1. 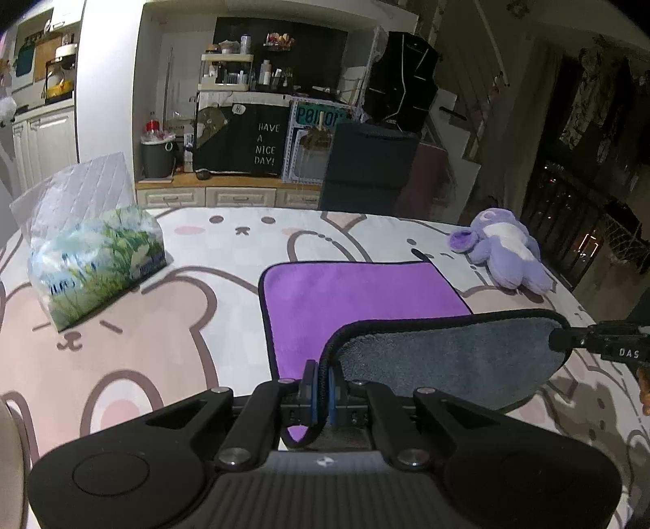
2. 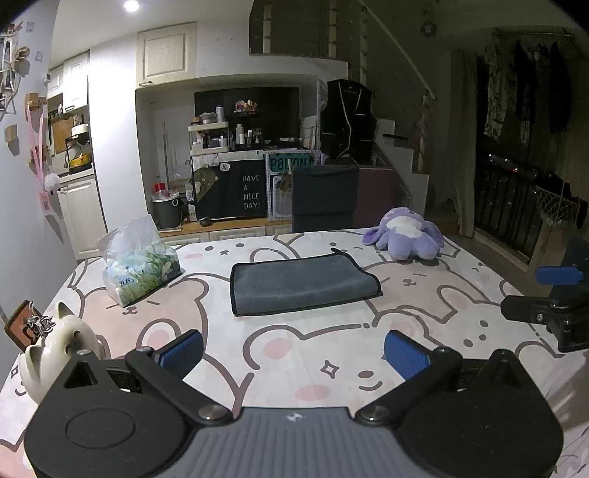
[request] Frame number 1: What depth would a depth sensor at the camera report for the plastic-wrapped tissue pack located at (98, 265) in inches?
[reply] 10.1 in
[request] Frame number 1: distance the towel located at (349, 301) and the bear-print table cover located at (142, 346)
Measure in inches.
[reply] 9.6 in
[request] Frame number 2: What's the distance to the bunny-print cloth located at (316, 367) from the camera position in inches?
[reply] 15.7 in
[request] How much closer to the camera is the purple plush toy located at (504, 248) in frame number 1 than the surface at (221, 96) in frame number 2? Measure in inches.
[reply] 61.9 in
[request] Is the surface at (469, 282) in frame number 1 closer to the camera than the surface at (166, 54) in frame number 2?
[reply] yes
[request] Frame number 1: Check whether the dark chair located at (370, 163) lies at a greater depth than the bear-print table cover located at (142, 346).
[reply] yes
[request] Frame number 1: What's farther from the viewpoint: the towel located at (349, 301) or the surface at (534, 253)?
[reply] the surface at (534, 253)
